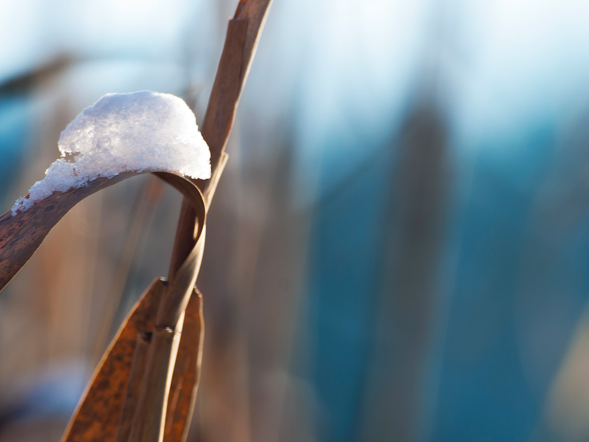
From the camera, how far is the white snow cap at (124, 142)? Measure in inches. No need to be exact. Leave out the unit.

5

